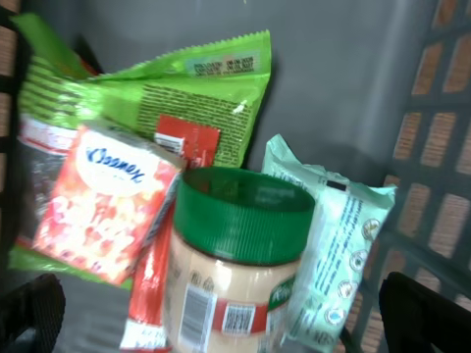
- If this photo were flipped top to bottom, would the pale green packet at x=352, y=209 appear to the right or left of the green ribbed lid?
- right
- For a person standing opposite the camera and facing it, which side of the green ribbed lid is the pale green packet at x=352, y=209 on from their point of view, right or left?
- left
